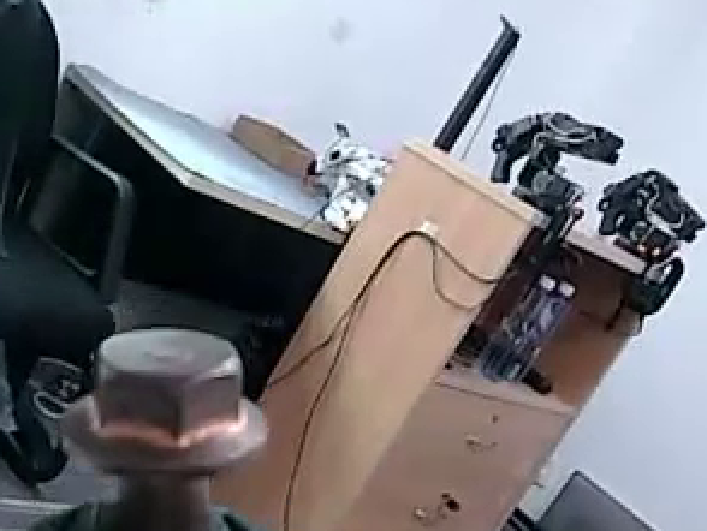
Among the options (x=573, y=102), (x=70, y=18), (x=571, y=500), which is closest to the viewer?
(x=70, y=18)

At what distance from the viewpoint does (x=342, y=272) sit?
2.05 m

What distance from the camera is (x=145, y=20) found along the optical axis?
2346mm

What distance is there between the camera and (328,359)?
79.38 inches

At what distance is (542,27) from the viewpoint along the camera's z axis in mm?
2984

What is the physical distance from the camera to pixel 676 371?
2791mm

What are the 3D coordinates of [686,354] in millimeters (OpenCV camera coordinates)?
(806, 222, 2784)

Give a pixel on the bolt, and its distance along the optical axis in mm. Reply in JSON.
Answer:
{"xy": [164, 419], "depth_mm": 108}

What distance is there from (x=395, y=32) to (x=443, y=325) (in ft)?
3.61

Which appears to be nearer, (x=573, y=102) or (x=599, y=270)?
(x=599, y=270)

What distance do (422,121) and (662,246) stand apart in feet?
3.10

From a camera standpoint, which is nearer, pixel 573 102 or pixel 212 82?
pixel 212 82

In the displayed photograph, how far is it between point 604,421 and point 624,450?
0.09 m

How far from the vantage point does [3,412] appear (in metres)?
2.03

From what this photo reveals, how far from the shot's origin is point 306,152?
254.0cm

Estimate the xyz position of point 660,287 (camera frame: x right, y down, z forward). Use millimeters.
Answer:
(570, 44, 2145)

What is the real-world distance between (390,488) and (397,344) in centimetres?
26.9

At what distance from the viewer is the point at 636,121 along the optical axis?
3.04m
